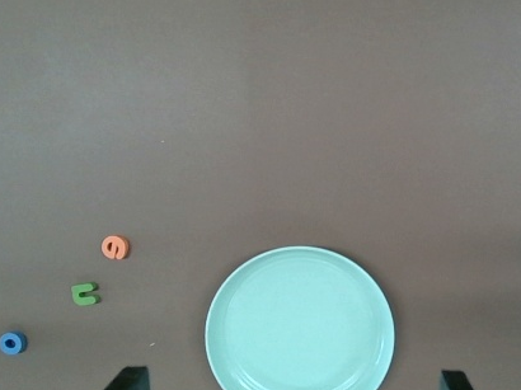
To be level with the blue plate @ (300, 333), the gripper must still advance 35.6 cm.
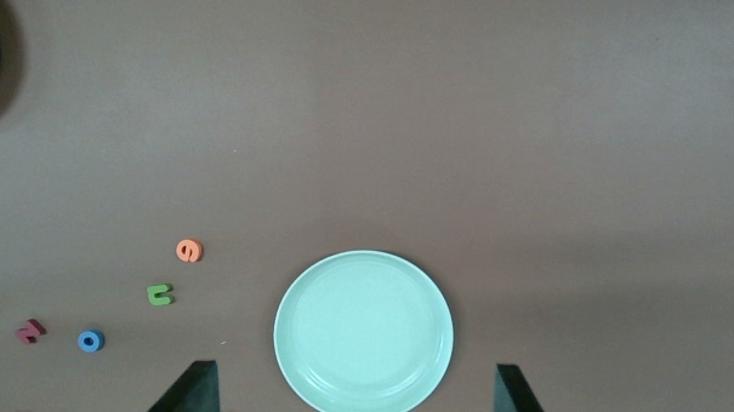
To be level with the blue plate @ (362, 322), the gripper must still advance 35.8 cm.
